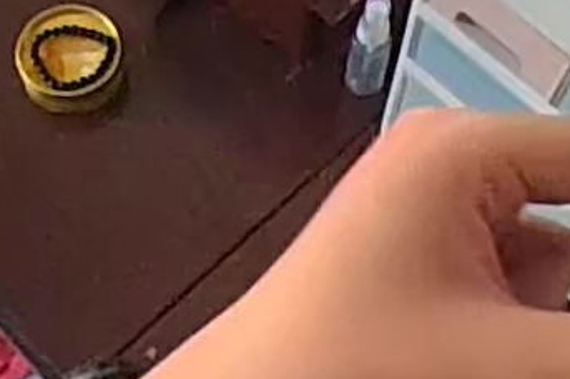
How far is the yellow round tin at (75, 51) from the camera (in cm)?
85.2
